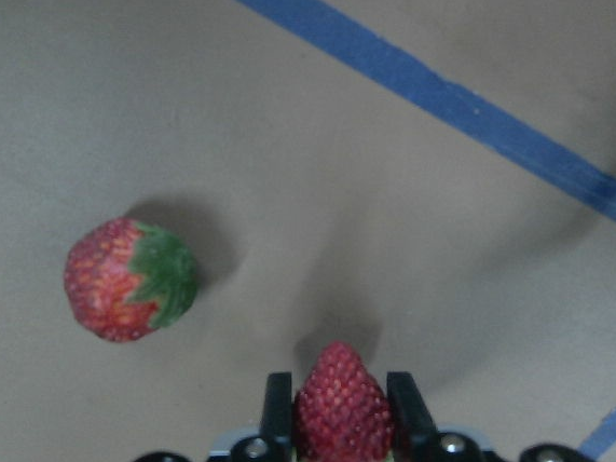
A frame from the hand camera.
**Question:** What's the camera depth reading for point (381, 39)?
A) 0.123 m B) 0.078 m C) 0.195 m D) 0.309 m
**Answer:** A)

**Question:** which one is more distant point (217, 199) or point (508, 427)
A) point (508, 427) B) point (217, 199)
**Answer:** A)

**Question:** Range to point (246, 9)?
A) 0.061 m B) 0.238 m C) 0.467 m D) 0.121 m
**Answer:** D)

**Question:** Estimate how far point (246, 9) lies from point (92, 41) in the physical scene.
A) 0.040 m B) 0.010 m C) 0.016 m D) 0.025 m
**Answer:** A)

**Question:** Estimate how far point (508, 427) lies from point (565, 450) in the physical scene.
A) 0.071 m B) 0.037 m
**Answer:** A)

